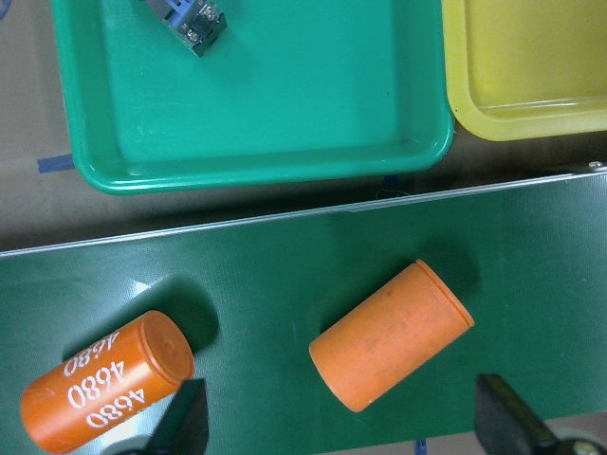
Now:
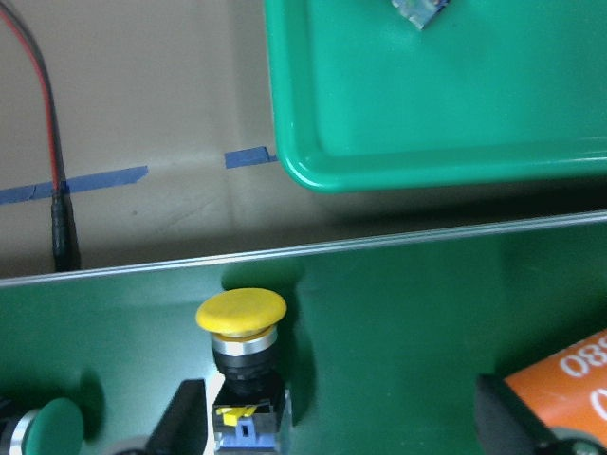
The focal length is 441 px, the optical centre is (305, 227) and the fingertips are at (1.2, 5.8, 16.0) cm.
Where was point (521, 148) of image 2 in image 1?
[281, 156]
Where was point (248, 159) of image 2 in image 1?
[59, 165]
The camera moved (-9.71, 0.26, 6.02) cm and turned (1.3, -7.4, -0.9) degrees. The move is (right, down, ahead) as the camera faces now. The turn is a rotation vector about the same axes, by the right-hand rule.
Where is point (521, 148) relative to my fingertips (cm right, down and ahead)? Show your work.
In image 1: (281, 156)
Lens distortion: small
Corrected for the turn = (281, 156) rotated by (-1.3, 7.4, 0.9) degrees = (339, 166)
Parallax in x = 339 - 521 = -182 px
Pixels from centre = 339 - 305 = 34 px
Depth = (focal length * move right - pixels from centre * move ahead) / parallax = (441 * (-9.71) - 34 * 6.02) / (-182) = (-4282.11 - 204.68) / (-182) = -4486.79 / (-182) = 24.7 cm
Right of the camera = (x - centre x) * depth / focal length = (521 - 305) * 24.7 / 441 = 12.1 cm
Down from the camera = (y - centre y) * depth / focal length = (148 - 227) * 24.7 / 441 = -4.4 cm
Offset = (right, down, depth) - fingertips = (12.1, -4.4, 24.7) - (1.2, 5.8, 16.0) = (10.9, -10.2, 8.7) cm
Is that point where the fingertips would close? no
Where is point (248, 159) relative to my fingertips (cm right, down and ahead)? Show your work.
In image 1: (59, 165)
Lens distortion: small
Corrected for the turn = (59, 165) rotated by (-1.3, 7.4, 0.9) degrees = (130, 175)
Parallax in x = 130 - 248 = -118 px
Pixels from centre = 130 - 305 = -175 px
Depth = (focal length * move right - pixels from centre * move ahead) / parallax = (441 * (-9.71) - (-175) * 6.02) / (-118) = (-4282.11 - (-1053.5)) / (-118) = -3228.61 / (-118) = 27.4 cm
Right of the camera = (x - centre x) * depth / focal length = (248 - 305) * 27.4 / 441 = -3.5 cm
Down from the camera = (y - centre y) * depth / focal length = (159 - 227) * 27.4 / 441 = -4.2 cm
Offset = (right, down, depth) - fingertips = (-3.5, -4.2, 27.4) - (1.2, 5.8, 16.0) = (-4.7, -10.0, 11.4) cm
Is that point where the fingertips would close? no
